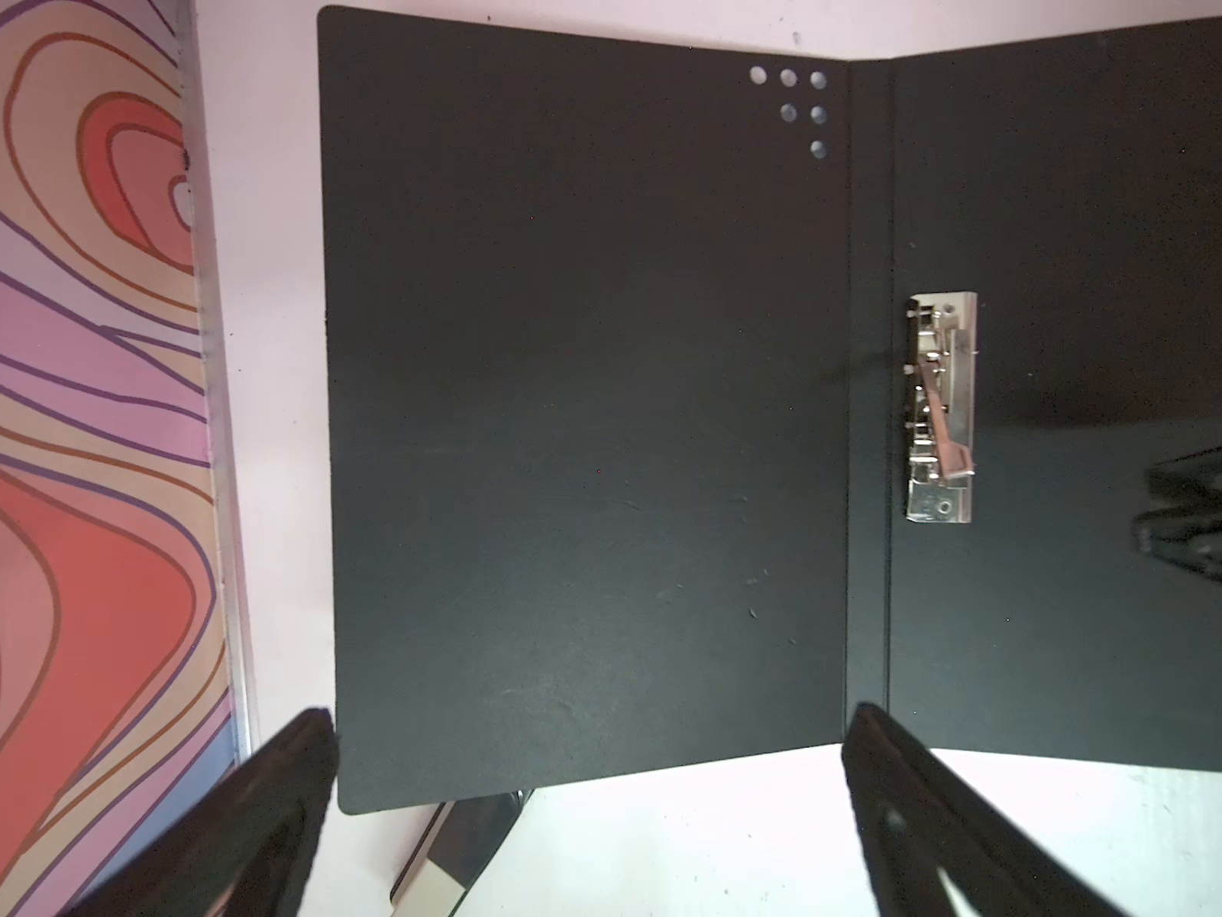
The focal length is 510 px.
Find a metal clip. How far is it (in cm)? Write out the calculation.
Pixel: (945, 313)
Opposite edges: (909, 406), (973, 407)
Size in the image = √((973 - 909)² + (407 - 406)²) = 64 px
True size ≈ 2.9 cm
Depth = focal length · true size / size in the image = 510 · 2.9 / 64 = 23.1 cm
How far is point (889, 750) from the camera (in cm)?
8.2
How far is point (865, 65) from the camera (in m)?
0.242
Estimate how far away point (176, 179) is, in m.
0.352
